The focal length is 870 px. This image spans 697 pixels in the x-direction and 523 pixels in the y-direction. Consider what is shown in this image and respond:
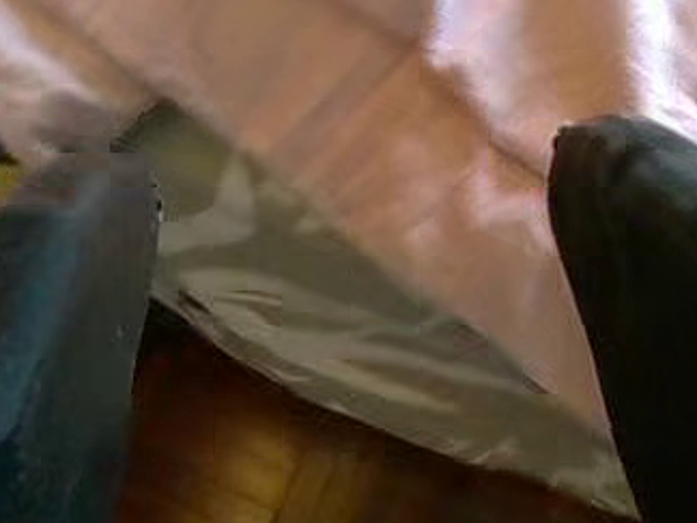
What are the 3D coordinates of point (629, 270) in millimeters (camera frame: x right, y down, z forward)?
(26, 1, 80)

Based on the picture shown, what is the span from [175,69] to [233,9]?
25 mm

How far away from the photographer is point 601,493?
42.0cm

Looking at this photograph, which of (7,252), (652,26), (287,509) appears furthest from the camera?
(287,509)

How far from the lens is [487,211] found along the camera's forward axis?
0.796 feet

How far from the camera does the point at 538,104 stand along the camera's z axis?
233 millimetres

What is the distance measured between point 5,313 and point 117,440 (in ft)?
0.070

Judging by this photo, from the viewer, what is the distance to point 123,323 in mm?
79

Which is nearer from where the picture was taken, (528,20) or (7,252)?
(7,252)

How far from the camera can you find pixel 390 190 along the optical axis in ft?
0.830

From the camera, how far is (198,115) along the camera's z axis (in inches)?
10.08

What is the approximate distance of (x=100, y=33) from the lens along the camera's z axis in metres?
0.247

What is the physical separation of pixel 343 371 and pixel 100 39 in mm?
180

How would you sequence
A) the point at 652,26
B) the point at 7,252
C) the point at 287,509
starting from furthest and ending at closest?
the point at 287,509
the point at 652,26
the point at 7,252

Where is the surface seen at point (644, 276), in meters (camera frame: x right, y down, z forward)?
(0.027, 0.001, 0.077)

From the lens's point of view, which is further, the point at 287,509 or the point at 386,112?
the point at 287,509

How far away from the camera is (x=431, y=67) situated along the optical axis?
0.237m

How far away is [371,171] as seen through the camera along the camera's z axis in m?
0.253

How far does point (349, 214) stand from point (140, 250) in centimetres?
17.5

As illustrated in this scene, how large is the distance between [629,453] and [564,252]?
27mm

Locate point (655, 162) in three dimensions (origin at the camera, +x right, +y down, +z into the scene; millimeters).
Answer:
(28, -9, 79)

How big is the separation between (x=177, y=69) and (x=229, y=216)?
62mm

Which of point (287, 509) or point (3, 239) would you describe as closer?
point (3, 239)
